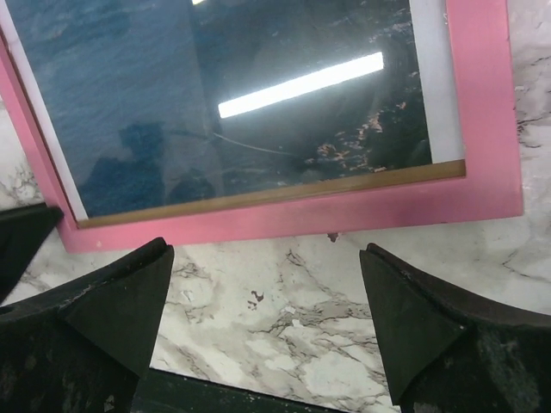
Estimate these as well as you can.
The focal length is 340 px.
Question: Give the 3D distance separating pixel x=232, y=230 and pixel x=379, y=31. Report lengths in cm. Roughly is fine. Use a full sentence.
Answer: The distance from pixel x=232, y=230 to pixel x=379, y=31 is 14 centimetres.

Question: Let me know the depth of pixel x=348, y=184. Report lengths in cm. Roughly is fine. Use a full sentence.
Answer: The distance between the lens and pixel x=348, y=184 is 19 centimetres.

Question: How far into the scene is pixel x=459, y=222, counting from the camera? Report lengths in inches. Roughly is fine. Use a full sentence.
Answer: The range from the camera to pixel x=459, y=222 is 7 inches.

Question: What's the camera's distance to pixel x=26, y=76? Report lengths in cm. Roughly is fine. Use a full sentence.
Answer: The depth of pixel x=26, y=76 is 26 centimetres.

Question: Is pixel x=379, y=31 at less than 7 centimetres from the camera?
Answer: no

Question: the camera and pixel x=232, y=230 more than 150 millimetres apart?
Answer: yes

